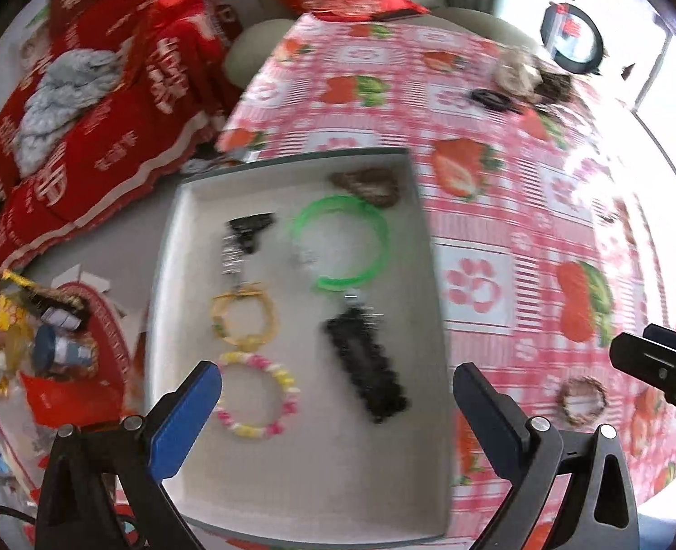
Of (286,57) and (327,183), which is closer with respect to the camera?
(327,183)

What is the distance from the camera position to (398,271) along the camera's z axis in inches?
8.10

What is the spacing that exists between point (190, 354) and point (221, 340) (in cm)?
3.3

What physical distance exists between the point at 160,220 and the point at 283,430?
41.76 inches

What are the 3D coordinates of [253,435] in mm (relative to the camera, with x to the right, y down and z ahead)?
(-60, 114, 168)

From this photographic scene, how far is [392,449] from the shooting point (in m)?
0.162

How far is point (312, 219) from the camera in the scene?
22.8cm

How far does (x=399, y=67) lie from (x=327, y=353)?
0.394m

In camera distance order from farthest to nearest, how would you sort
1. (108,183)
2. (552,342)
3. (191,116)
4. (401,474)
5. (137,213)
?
(137,213) > (108,183) > (191,116) > (552,342) > (401,474)

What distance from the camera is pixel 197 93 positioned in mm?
668

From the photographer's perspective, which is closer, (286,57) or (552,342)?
(552,342)

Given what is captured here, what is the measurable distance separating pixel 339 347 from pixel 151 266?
98.6 cm

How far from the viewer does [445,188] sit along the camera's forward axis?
23.4 cm

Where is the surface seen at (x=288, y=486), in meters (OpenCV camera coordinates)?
(-0.035, 0.152, 0.157)

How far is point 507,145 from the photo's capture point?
249 mm

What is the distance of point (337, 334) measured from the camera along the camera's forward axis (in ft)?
0.623

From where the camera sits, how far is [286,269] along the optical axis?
215 mm

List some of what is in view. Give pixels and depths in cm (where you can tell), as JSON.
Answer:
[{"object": "yellow ring bracelet", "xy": [268, 314]}, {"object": "pink-yellow bead bracelet", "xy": [284, 381]}, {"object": "black hair clip", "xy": [365, 363], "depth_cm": 18.0}, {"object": "small black clip", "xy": [248, 232], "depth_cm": 21.8}, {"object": "grey knit", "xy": [63, 106]}, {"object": "green bangle", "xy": [379, 228]}]
